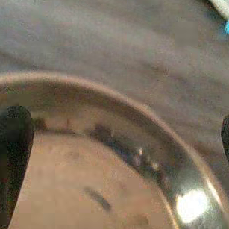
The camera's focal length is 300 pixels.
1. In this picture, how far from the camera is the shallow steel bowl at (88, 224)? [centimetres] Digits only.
14.5
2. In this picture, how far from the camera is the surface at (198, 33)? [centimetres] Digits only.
33.8
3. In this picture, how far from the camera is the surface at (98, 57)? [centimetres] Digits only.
22.9
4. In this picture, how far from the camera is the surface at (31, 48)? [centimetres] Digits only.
20.3
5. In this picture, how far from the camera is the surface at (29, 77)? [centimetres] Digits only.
14.8
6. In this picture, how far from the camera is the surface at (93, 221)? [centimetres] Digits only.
14.7
